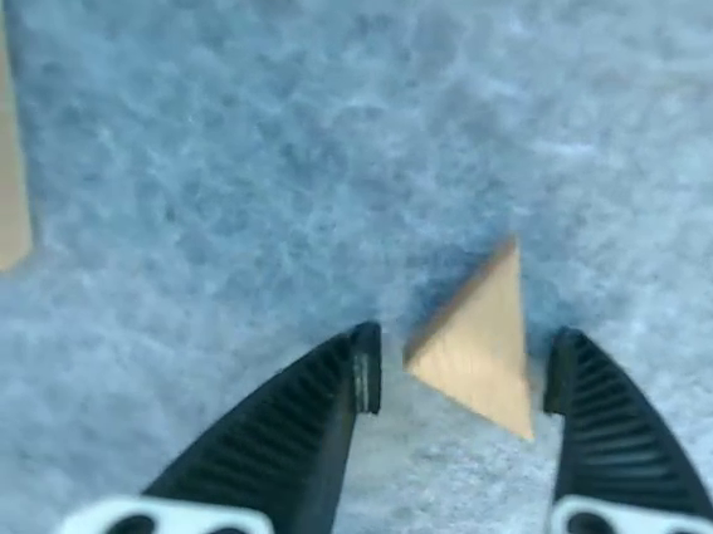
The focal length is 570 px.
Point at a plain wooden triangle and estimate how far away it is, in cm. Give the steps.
Location: (480, 331)
Endpoints: (406, 346), (524, 337)
Apparent span = √((524 - 406)² + (346 - 337)²) = 118 px
True span ≈ 2.3 cm
Distance from the camera = focal length × true span / apparent span = 570 × 2.3 / 118 = 11.1 cm
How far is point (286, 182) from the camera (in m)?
0.10
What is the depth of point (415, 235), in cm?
10.5
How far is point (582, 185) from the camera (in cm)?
10.0
